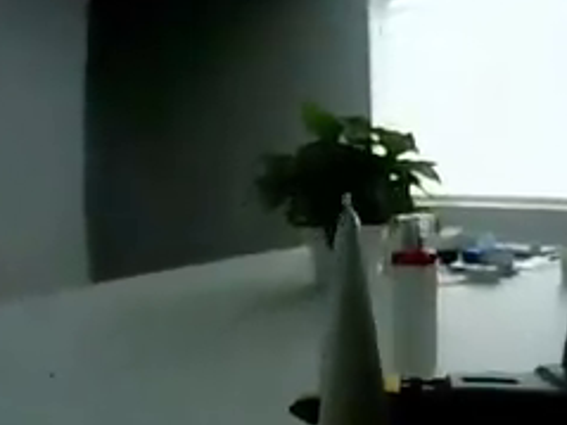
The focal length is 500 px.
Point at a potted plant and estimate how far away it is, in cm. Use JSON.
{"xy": [349, 157], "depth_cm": 92.0}
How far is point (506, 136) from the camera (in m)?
2.179
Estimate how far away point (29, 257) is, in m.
2.483
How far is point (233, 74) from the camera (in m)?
2.851
